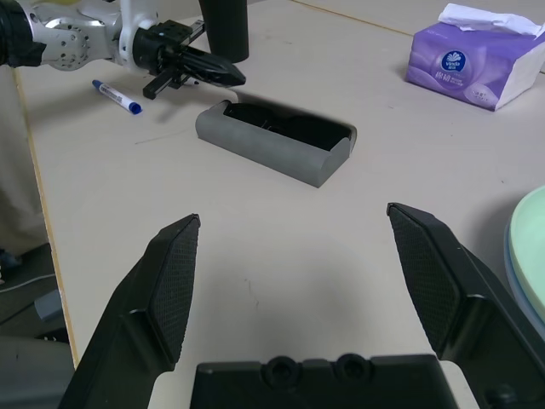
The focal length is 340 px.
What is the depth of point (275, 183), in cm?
30.5
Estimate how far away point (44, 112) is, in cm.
45.0
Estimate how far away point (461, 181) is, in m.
0.293
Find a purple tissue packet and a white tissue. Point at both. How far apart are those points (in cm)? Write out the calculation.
Purple tissue packet: at (483, 68), depth ≈ 35.9 cm
White tissue: at (470, 19), depth ≈ 38.4 cm
Difference in the image plane ≈ 6.8 cm
Depth difference = 38.4 - 35.9 = 2.5 cm
Distance = √(difference in the image plane² + depth difference²) = √(6.8² + 2.5²) = 7.2 cm
